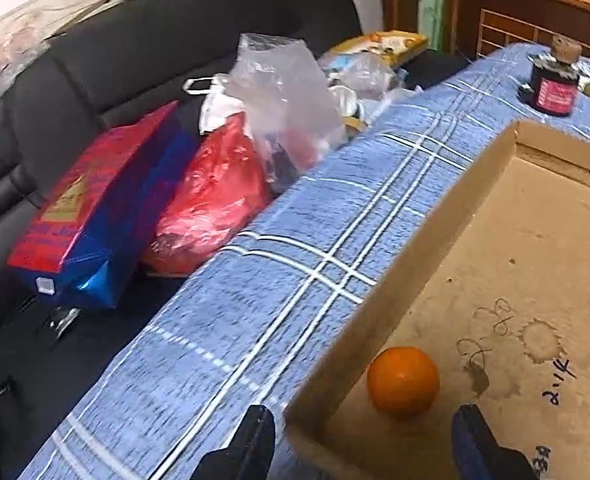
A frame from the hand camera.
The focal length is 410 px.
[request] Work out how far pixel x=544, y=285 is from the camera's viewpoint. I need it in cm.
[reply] 20.3 centimeters
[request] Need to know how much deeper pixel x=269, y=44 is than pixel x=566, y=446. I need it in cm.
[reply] 64.2 centimeters
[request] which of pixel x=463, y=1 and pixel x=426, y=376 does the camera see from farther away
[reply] Pixel x=463, y=1
